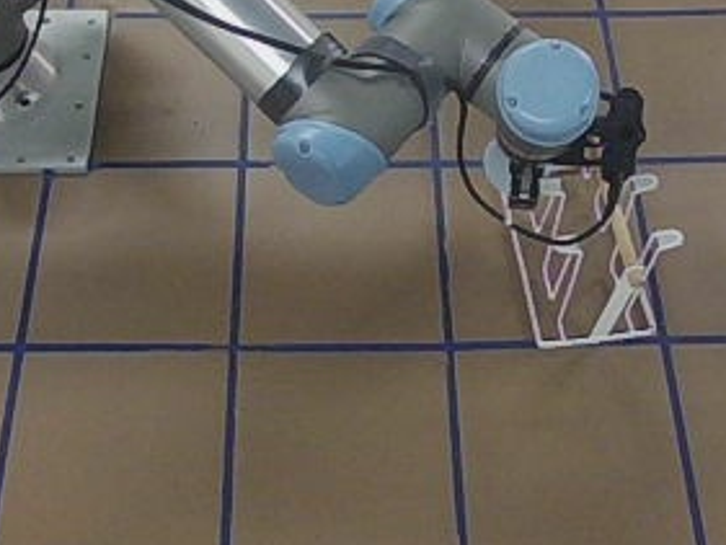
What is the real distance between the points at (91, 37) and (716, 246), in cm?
83.1
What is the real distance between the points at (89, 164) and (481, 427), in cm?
56.9
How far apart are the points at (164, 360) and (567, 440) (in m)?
0.444
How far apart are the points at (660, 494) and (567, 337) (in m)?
0.188
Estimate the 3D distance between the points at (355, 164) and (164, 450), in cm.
47.4
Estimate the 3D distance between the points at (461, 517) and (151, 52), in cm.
70.6
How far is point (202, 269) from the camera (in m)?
1.112
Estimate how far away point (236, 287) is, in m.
1.097
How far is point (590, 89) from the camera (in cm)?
70.1
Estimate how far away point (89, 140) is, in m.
1.188
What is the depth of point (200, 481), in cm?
99.0
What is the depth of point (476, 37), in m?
0.733
